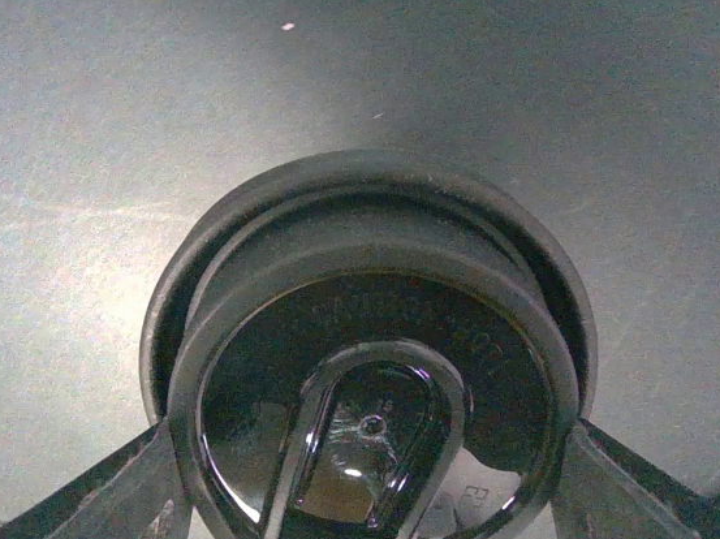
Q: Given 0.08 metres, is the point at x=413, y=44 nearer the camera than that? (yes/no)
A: No
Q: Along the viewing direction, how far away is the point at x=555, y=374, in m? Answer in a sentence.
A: The camera is separated from the point at x=555, y=374 by 0.086 metres.
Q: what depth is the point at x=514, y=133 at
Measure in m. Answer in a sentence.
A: Relative to the camera, the point at x=514, y=133 sits at a depth of 0.193 metres.
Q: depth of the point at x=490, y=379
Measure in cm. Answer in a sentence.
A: Seen from the camera, the point at x=490, y=379 lies at a depth of 8.7 centimetres.
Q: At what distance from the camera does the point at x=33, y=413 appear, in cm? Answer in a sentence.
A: From the viewpoint of this photo, the point at x=33, y=413 is 23.3 centimetres away.
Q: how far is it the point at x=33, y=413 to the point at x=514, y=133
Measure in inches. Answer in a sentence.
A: The 3D distance between the point at x=33, y=413 and the point at x=514, y=133 comes to 9.6 inches.
